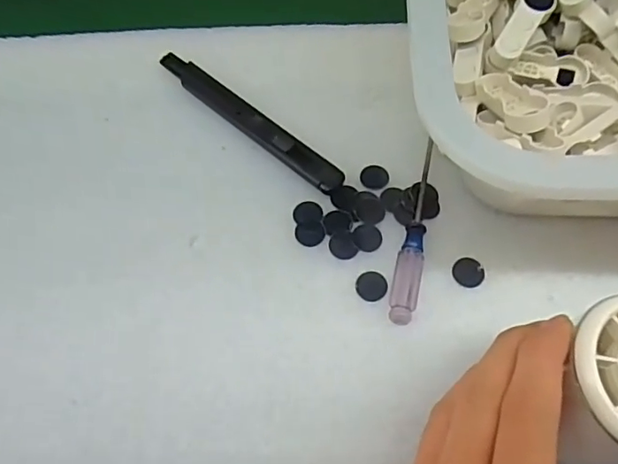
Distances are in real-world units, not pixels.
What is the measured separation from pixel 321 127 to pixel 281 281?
0.098 meters

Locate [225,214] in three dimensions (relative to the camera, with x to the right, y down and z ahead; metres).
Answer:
(-0.045, -0.009, 0.288)

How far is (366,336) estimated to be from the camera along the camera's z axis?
252 millimetres

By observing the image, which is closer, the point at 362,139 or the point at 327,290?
the point at 327,290

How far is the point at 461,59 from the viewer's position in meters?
0.283

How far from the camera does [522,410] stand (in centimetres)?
17.8

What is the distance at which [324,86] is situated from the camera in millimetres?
328

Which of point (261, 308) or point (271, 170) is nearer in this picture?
point (261, 308)

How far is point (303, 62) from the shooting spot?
33.4 centimetres

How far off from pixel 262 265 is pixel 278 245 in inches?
0.51

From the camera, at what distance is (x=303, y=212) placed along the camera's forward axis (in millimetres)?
282

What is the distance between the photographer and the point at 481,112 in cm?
26.2

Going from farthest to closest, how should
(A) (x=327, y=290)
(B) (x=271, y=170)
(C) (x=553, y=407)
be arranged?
1. (B) (x=271, y=170)
2. (A) (x=327, y=290)
3. (C) (x=553, y=407)

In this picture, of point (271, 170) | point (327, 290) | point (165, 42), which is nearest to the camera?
point (327, 290)

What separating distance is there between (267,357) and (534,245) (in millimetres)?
143

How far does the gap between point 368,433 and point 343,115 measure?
0.177 meters

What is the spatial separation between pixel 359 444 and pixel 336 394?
0.023 meters

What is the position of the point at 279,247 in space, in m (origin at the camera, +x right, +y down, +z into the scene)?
(-0.015, 0.008, 0.275)

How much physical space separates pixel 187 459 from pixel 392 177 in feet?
0.554

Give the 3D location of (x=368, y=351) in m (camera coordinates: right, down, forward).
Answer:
(0.027, 0.055, 0.249)

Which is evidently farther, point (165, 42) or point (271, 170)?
point (165, 42)

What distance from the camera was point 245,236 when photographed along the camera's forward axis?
0.919 ft

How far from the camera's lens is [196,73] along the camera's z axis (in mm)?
319
